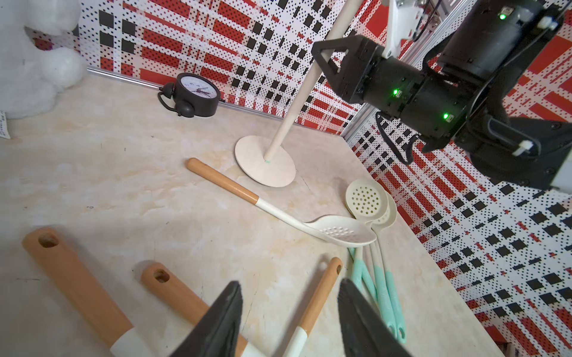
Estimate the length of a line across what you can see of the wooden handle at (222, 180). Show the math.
Physical span: about 12.5 cm
Endpoints: (188, 161), (257, 199)
Span in the image = sqrt((257 - 188)^2 + (199 - 161)^2) = 79 px
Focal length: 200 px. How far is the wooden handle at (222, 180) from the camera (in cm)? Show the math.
Depth = focal length * physical span / span in the image = 200 * 12.5 / 79 = 31.6 cm
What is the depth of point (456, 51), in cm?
20.1
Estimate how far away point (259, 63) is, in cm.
52.3
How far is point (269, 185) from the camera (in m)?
0.399
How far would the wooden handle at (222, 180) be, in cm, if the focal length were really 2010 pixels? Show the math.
Depth = focal length * physical span / span in the image = 2010 * 12.5 / 79 = 318.0 cm
